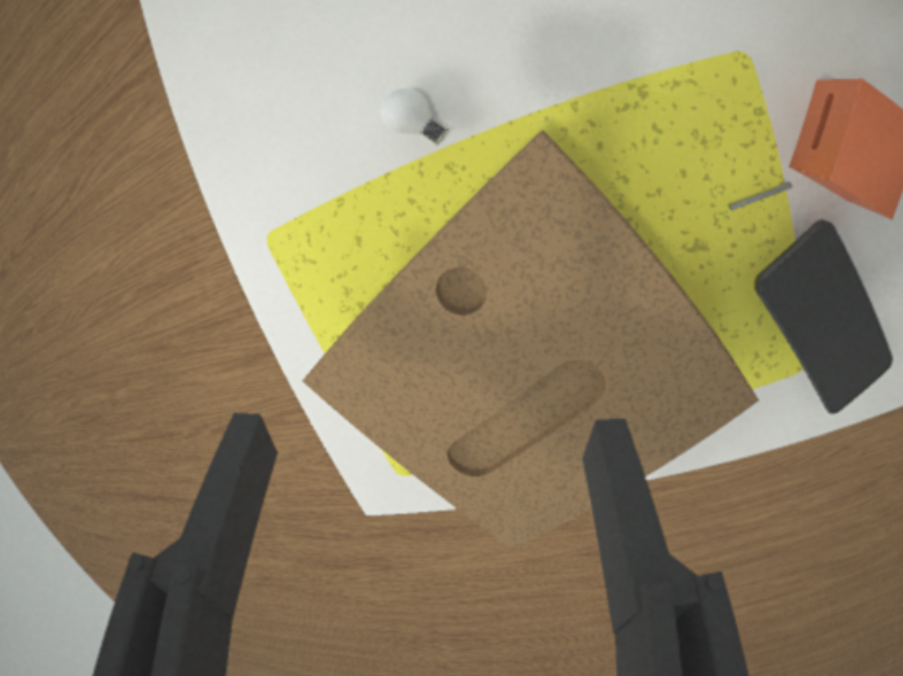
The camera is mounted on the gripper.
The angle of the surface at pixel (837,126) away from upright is 0°.
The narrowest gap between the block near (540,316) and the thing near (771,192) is 5.5 cm.
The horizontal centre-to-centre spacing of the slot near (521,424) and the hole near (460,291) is 8.1 cm.
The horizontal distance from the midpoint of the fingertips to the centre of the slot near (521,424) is 6.9 cm.
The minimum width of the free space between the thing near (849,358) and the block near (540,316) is 3.9 cm.
